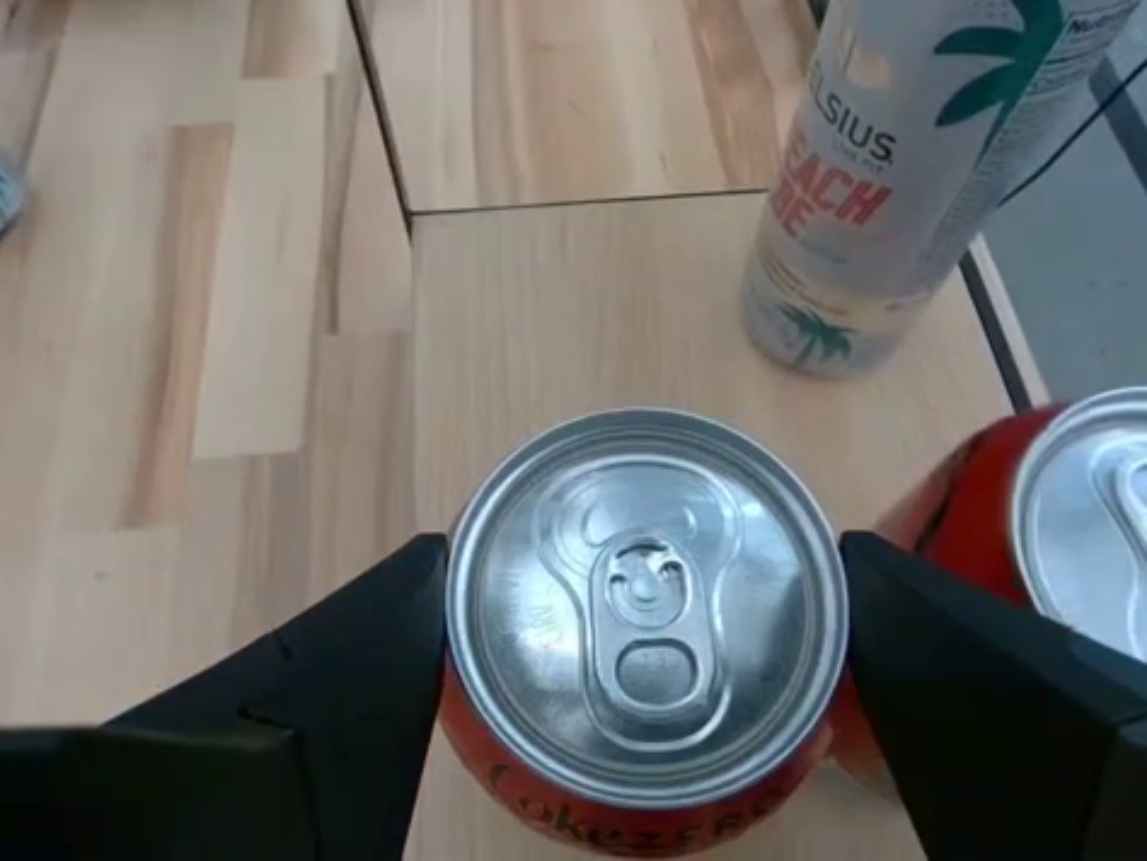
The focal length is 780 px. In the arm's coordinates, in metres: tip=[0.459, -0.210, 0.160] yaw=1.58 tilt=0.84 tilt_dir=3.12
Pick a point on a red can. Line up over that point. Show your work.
Red can: pixel (642, 625)
Where the gripper would land: (656, 563)
Error right in the image ≈ -0.003 m
Error up in the image ≈ -0.010 m
Image right, in the arm's axes = (cos(yaw), sin(yaw)) = (cos(1.58), sin(1.58)) = (-0.009, 1.000)
Image up, in the arm's axes = (-sin(yaw), cos(yaw)) = (-1.000, -0.009)
Move = error right · image right + error up · image up = -0.003 · (-0.009, 1.000) + (-0.010) · (-1.000, -0.009) = (0.010, -0.003) m
Goal = tip + move = (0.459, -0.210) + (0.010, -0.003) = (0.469, -0.213) m
Length of the move = √(0.010² + (-0.003)²) = 0.010 m
Lined up before the move (within 0.02 m)? 0.010 < 0.02, so yes
